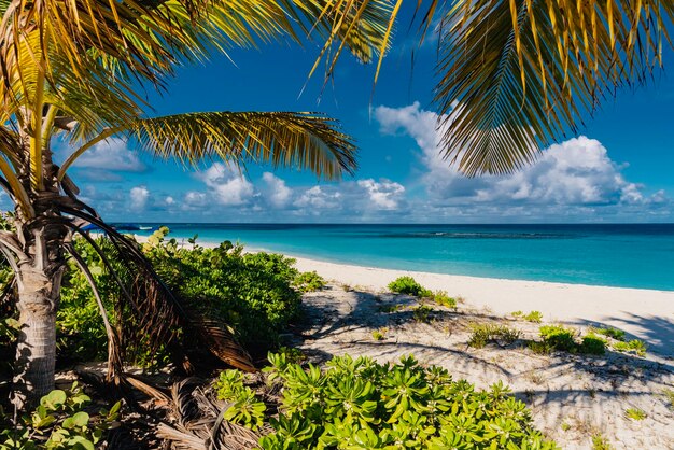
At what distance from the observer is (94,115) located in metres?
2.38

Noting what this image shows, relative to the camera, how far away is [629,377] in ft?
12.5

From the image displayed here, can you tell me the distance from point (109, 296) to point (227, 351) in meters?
1.55

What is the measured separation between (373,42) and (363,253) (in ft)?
92.4

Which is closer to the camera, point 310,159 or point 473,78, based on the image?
point 473,78

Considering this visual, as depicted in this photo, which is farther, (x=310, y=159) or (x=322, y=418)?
(x=310, y=159)

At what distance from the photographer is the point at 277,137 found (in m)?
3.64

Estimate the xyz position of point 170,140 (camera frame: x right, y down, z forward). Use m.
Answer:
(-1.55, -0.79, 3.23)

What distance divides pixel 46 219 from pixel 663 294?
14.4 metres

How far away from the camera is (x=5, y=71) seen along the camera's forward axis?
1329 millimetres

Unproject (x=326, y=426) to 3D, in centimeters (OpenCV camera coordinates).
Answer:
(-5, 95, 163)

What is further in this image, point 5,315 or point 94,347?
point 94,347

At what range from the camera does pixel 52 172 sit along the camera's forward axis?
252cm

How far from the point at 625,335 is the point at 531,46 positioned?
20.5ft

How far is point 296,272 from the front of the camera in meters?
7.08

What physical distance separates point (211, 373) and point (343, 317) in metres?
2.88

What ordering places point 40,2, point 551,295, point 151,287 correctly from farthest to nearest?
point 551,295 > point 151,287 > point 40,2

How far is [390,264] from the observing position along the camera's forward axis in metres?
24.2

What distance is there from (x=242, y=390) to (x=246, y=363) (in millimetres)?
807

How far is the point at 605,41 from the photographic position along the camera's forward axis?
1356 millimetres

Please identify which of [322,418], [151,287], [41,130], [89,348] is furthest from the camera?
[89,348]

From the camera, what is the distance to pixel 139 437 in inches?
94.3

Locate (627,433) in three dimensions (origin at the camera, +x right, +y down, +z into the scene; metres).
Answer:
(2.39, 1.72, 2.86)
